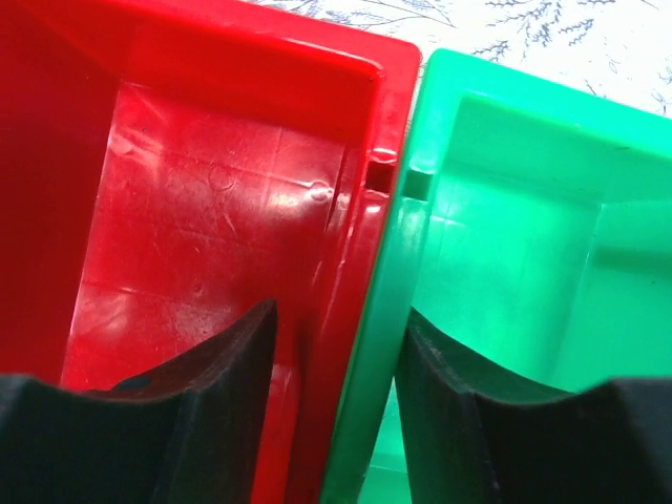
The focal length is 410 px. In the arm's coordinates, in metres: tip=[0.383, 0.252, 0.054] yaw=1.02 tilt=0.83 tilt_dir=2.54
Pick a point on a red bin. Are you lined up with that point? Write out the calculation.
Red bin: pixel (200, 149)
Where the gripper would land if lowered vertically: (332, 309)
Offset right in the picture ≈ -0.055 m
Offset up in the picture ≈ 0.063 m
Picture right, in the arm's axes = (cos(yaw), sin(yaw)) = (cos(1.02), sin(1.02)) = (0.523, 0.852)
Picture up, in the arm's axes = (-sin(yaw), cos(yaw)) = (-0.852, 0.523)
Move = offset right × picture right + offset up × picture up = -0.055 × (0.523, 0.852) + 0.063 × (-0.852, 0.523) = (-0.082, -0.014) m
New position = tip + move = (0.383, 0.252) + (-0.082, -0.014) = (0.301, 0.238) m
Length of the move = √((-0.082)² + (-0.014)²) = 0.083 m
Lined up (within 0.02 m)? 0.083 ≥ 0.02, so no
